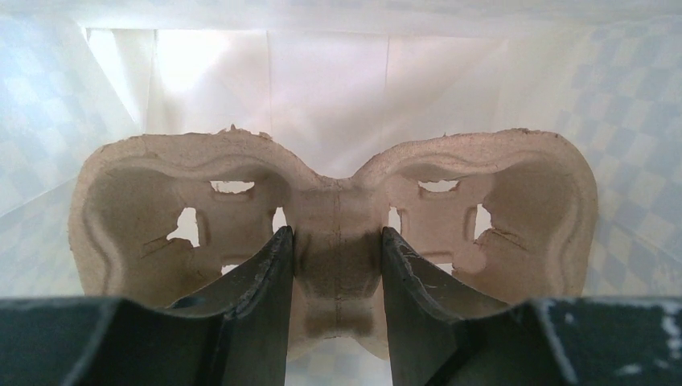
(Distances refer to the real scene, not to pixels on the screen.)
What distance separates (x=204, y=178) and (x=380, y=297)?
8.5cm

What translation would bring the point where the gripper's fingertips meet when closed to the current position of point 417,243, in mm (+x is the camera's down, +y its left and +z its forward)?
(7, -39, 26)

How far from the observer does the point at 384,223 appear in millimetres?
143

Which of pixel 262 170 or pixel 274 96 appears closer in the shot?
pixel 262 170

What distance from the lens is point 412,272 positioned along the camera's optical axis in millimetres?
94

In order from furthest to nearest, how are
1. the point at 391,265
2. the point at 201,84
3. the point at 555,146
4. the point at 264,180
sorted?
the point at 201,84 → the point at 264,180 → the point at 555,146 → the point at 391,265

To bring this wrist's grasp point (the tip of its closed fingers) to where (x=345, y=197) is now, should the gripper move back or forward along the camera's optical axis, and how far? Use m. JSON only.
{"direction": "back", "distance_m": 0.020}

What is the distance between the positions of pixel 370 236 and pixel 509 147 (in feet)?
0.203

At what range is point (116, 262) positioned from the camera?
0.460 ft

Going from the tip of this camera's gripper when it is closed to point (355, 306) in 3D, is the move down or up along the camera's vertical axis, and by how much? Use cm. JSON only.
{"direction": "down", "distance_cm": 2.9}

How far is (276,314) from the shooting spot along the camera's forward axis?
3.64 inches

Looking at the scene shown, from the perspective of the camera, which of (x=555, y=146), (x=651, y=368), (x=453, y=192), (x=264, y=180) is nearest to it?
(x=651, y=368)

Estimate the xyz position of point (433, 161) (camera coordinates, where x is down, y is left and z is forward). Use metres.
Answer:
(-0.012, -0.034, 0.130)

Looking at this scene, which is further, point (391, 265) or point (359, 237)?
point (359, 237)

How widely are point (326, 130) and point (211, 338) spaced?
0.906ft

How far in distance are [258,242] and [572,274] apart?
141 millimetres

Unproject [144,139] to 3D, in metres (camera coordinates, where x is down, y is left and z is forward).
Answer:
(-0.020, 0.072, 0.125)

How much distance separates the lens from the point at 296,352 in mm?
148

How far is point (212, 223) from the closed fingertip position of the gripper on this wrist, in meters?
0.062

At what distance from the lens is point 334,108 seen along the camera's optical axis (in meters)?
0.309

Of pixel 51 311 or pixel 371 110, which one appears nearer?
pixel 51 311

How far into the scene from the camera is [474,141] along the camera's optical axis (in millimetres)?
128

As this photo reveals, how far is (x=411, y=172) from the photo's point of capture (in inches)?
5.50

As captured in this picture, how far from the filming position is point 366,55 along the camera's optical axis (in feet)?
0.971

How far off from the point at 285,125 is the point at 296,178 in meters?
0.198

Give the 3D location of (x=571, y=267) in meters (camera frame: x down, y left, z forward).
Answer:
(0.031, -0.097, 0.145)

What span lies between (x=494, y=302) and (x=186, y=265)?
148 mm
